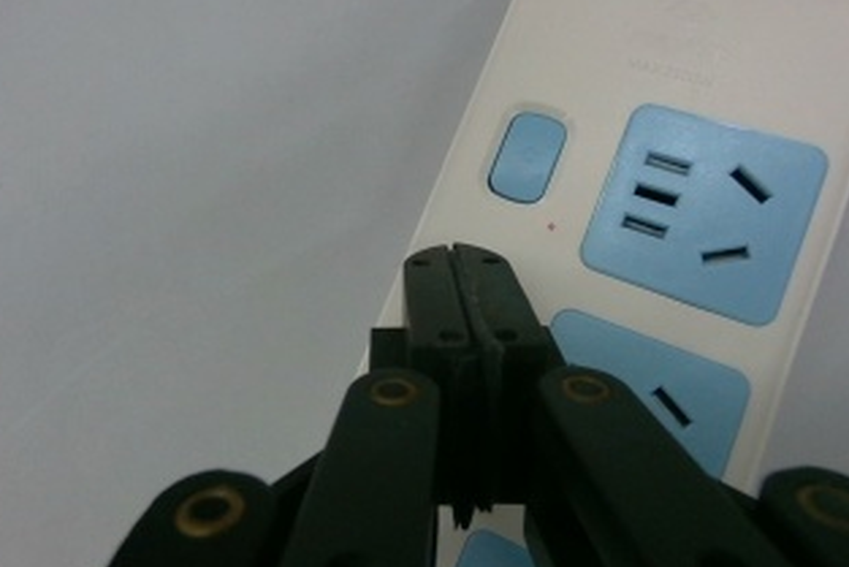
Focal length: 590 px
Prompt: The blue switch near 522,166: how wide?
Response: 1.1 cm.

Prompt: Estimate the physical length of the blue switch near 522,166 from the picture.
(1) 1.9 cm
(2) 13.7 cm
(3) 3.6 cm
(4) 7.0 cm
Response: 1

